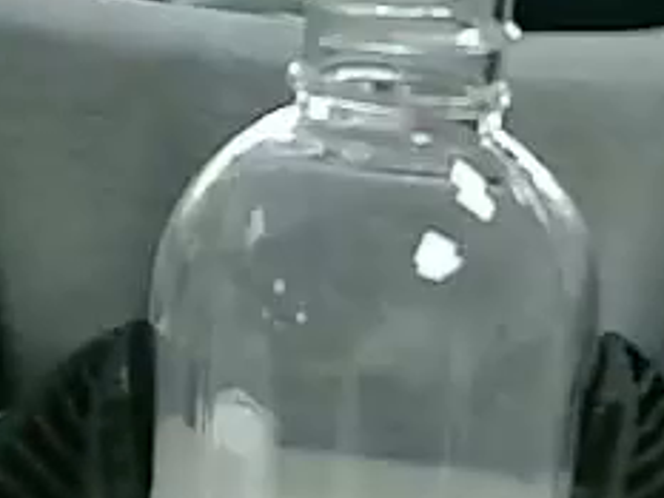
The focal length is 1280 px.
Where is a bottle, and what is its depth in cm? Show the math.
Position in the image: (377, 331)
Edge pixels: (158, 423), (568, 446)
Size in pixels = sqrt((568 - 158)**2 + (446 - 423)**2) = 411 px
Real size ~ 4.2 cm
Distance = focal length * real size / size in pixels = 1280 * 4.2 / 411 = 13.1 cm
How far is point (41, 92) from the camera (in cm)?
52.8
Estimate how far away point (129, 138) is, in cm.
52.0
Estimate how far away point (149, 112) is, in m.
0.514
